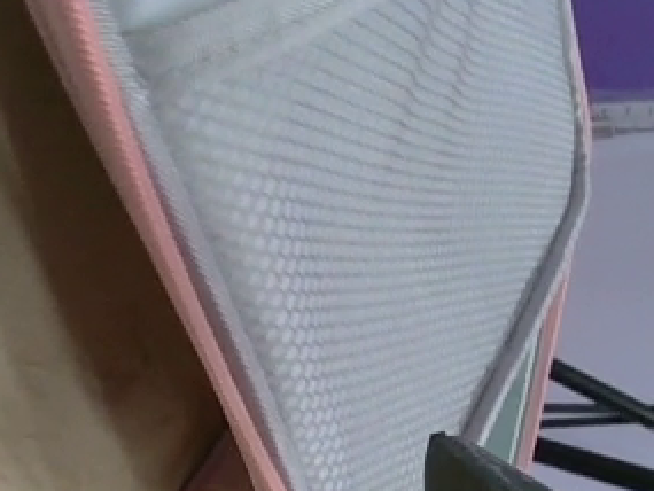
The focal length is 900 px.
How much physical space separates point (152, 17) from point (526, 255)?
0.678ft

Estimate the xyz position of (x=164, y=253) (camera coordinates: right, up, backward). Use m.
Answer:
(-0.027, -0.001, -0.145)

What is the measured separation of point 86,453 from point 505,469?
5.05 inches

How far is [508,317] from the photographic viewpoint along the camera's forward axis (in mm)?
307

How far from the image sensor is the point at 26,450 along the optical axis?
7.62 inches

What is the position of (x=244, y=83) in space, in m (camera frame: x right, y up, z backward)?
(-0.015, 0.028, -0.159)

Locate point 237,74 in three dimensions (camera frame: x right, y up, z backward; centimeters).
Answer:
(-1.6, 3.0, -15.7)

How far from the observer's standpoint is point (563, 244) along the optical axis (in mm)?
349

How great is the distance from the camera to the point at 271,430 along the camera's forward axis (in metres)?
0.17

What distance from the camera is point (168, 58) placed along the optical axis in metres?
0.14

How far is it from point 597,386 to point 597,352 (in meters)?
0.37

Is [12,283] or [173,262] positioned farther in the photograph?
[12,283]

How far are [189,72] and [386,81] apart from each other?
7.4 cm

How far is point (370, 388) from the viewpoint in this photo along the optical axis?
21.6 cm

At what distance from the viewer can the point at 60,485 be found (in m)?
0.21

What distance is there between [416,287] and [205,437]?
3.84 inches

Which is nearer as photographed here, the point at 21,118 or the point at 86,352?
the point at 21,118

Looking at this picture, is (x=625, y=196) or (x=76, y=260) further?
(x=625, y=196)

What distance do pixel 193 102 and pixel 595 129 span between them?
38.6 cm

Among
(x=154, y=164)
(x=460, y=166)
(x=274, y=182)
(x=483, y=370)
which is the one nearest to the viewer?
(x=154, y=164)

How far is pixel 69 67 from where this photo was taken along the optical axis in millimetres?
134

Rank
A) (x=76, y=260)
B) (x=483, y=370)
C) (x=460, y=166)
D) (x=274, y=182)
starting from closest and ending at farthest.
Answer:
(x=274, y=182)
(x=76, y=260)
(x=460, y=166)
(x=483, y=370)

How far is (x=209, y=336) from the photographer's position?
15.8cm
